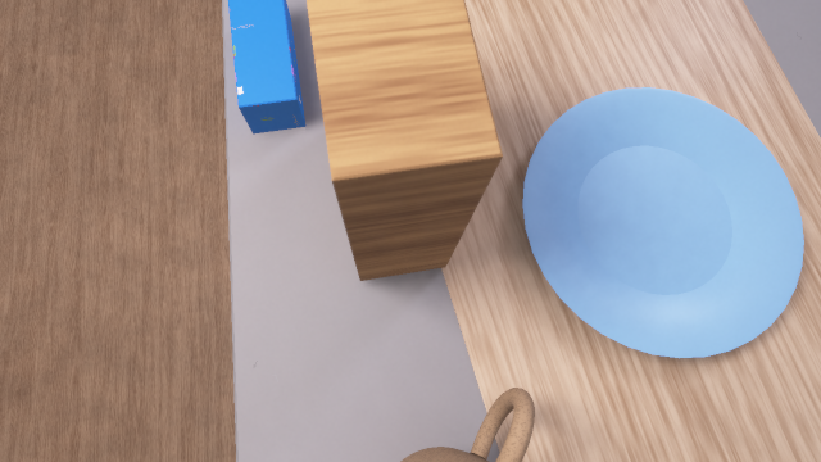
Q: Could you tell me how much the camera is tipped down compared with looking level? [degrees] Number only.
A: 73
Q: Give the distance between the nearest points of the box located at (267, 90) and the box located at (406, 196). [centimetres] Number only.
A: 2
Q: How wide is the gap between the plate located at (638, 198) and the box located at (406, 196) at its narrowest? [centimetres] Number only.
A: 6
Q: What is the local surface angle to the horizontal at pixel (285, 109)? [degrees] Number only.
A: 90
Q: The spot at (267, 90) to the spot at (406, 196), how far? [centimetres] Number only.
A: 19
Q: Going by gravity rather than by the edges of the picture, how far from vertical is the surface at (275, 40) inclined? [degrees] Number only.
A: 90
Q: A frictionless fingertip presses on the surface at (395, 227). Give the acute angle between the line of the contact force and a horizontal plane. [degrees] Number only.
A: 0
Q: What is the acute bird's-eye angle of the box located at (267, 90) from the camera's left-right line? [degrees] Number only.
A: 80
